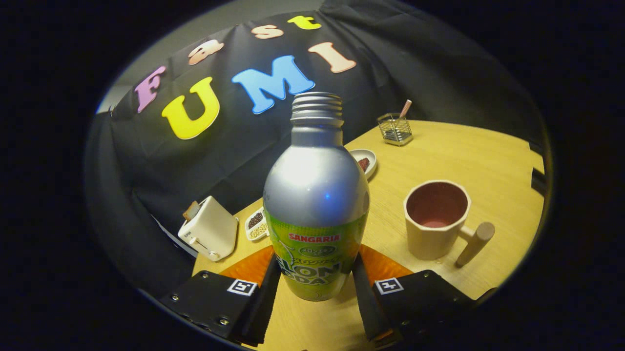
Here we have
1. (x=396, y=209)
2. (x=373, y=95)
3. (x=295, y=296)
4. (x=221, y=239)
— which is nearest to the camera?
(x=295, y=296)

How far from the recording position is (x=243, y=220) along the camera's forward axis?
0.56m

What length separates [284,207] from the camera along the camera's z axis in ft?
0.25

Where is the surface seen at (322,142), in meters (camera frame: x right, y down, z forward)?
(0.002, -0.024, 0.080)

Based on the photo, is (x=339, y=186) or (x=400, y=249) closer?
(x=339, y=186)

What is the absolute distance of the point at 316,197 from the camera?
0.07 meters

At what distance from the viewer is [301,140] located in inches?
3.20

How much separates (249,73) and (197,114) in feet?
1.06

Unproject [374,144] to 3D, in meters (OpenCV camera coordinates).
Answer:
(0.227, -0.174, 0.596)

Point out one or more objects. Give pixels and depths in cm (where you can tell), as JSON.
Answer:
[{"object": "bottle", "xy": [316, 205], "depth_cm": 7.3}, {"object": "wooden table", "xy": [468, 156]}, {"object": "cup", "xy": [436, 220]}, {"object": "toaster", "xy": [209, 234], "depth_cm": 35.7}]

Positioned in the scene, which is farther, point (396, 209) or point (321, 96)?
point (396, 209)

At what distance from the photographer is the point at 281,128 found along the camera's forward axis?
663 mm

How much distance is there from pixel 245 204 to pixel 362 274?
73.9 centimetres

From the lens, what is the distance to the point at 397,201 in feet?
0.98

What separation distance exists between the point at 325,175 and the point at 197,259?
723 mm

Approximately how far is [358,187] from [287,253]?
0.06m

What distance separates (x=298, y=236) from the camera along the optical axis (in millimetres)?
78

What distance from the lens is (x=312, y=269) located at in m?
0.09
